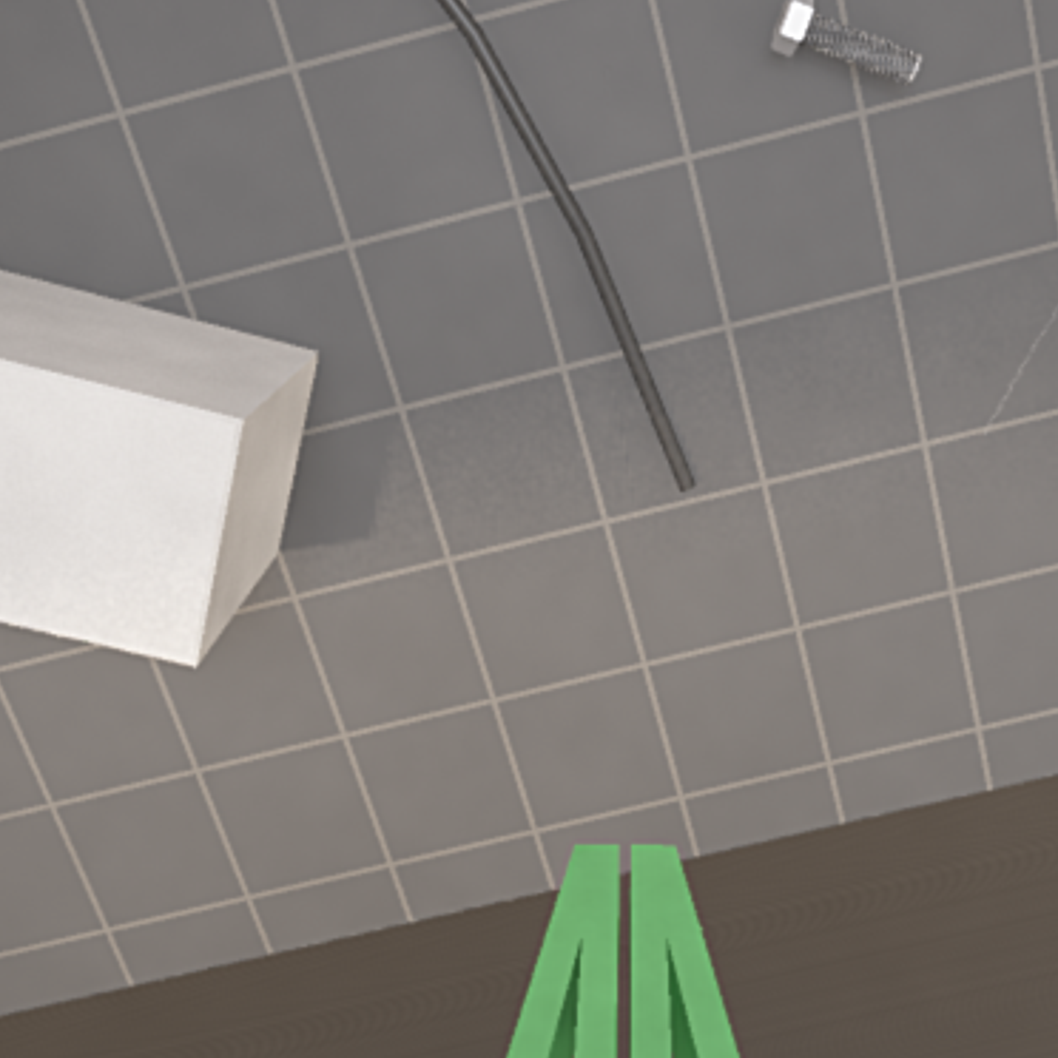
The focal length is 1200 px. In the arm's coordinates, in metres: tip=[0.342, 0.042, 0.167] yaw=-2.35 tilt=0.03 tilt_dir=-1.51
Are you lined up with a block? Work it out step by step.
Block: pixel (4, 445)
Spot straight below the gripper: (612, 315)
Offset right in the picture: about -0.121 m
Offset up in the picture: about -0.016 m
Picture right, in the arm's axes = (cos(yaw), sin(yaw)) = (cos(-2.35), sin(-2.35)) = (-0.703, -0.711)
Picture up, in the arm's axes = (-sin(yaw), cos(yaw)) = (0.711, -0.703)
Move = offset right * picture right + offset up * picture up = -0.121 * (-0.703, -0.711) + (-0.016) * (0.711, -0.703) = (0.074, 0.097) m
Target = tip + move = (0.342, 0.042) + (0.074, 0.097) = (0.416, 0.139) m
Length of the move = sqrt(0.074^2 + 0.097^2) = 0.122 m
Lined up (within 0.02 m)? 0.122 >= 0.02, so no
